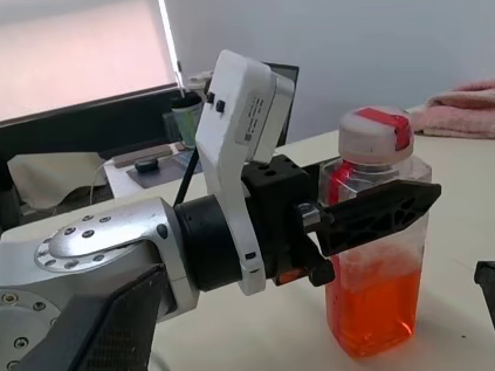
Roughly where is the bottle relative to the camera, in cm? Use x right, y down, z forward for the axes and give x, y, z.
Answer:
(5.9, 3.9, 28.5)
